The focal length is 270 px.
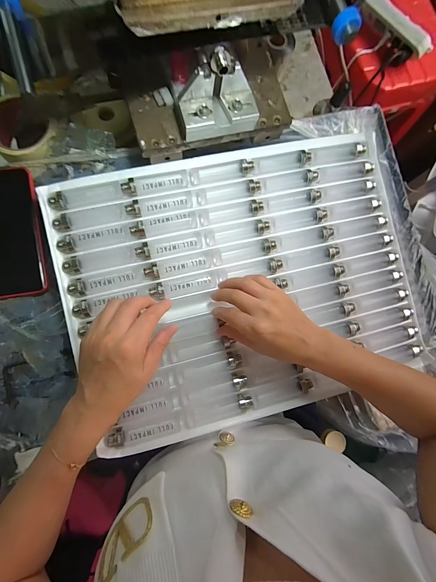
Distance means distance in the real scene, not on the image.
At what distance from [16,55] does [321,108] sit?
40.0 centimetres

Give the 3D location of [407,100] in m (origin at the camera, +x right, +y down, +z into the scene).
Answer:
(0.514, -0.513, 0.770)

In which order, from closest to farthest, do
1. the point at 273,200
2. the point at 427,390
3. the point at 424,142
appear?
the point at 427,390
the point at 273,200
the point at 424,142

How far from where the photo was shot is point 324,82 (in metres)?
0.517

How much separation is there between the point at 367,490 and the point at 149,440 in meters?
0.229

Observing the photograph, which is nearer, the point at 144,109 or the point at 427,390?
the point at 427,390

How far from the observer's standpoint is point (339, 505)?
0.210 metres

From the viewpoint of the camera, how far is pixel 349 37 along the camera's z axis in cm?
29.4

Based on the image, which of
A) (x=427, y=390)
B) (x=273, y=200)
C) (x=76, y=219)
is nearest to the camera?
(x=427, y=390)

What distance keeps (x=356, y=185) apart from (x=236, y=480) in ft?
1.286

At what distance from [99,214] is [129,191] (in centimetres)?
4.7

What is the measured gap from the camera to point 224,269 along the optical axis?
358 millimetres

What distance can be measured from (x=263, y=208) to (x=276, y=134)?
10.4 centimetres

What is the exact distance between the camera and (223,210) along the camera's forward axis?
362mm

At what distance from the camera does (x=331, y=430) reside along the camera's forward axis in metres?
0.829

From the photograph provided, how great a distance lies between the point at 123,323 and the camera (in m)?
0.258

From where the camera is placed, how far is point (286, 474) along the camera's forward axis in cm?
23.8

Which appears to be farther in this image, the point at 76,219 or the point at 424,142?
the point at 424,142

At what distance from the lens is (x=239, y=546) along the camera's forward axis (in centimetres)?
19.7

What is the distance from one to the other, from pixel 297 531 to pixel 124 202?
0.368 m

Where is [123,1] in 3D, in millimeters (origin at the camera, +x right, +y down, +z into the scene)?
(-80, -243, 240)

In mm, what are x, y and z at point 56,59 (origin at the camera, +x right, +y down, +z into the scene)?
(-228, -324, 396)

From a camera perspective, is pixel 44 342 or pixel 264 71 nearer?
pixel 44 342
